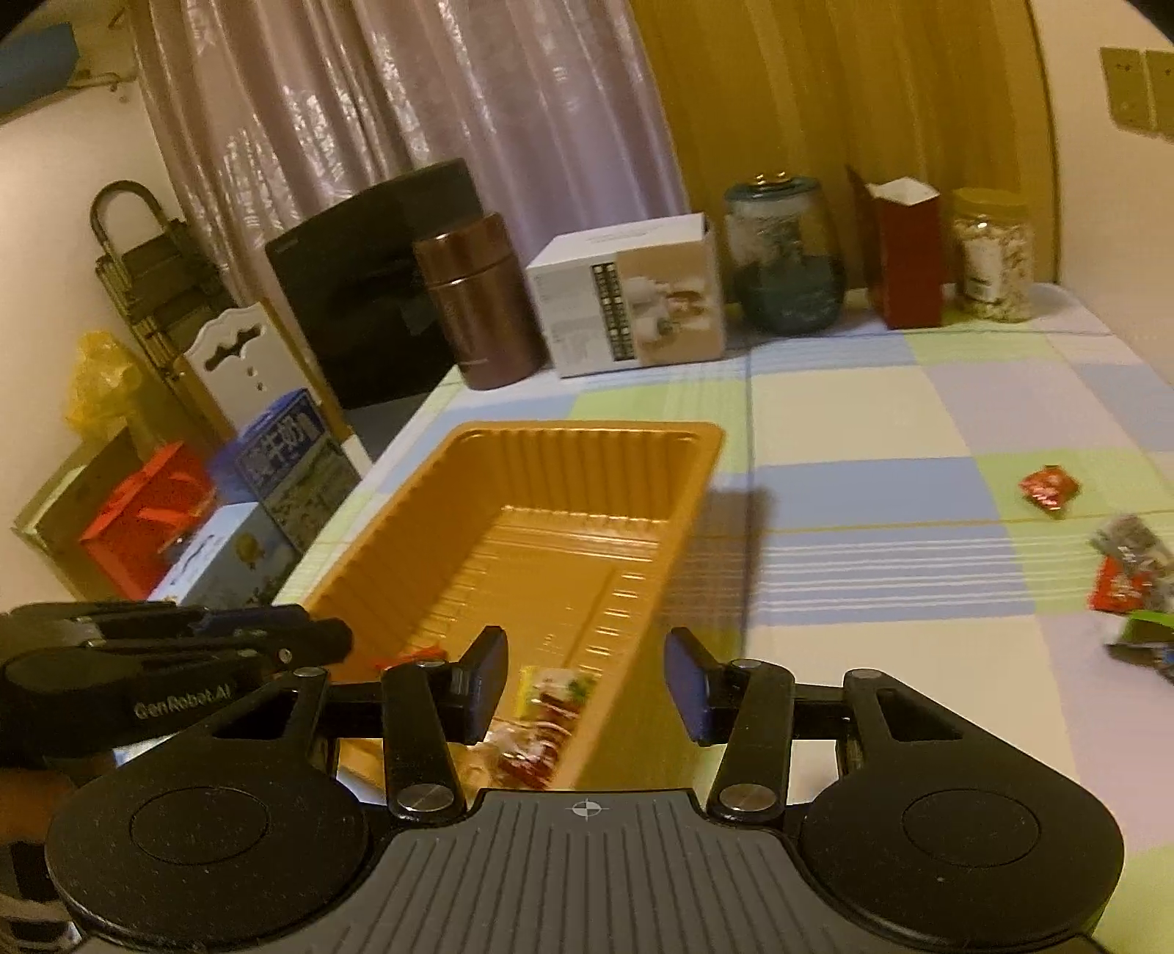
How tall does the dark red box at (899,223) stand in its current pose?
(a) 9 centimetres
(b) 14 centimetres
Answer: (b) 14 centimetres
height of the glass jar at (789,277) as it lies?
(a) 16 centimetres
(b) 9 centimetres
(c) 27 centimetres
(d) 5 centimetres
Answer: (a) 16 centimetres
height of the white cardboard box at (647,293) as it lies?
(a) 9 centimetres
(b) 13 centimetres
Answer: (b) 13 centimetres
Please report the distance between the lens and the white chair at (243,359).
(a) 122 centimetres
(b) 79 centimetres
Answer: (a) 122 centimetres
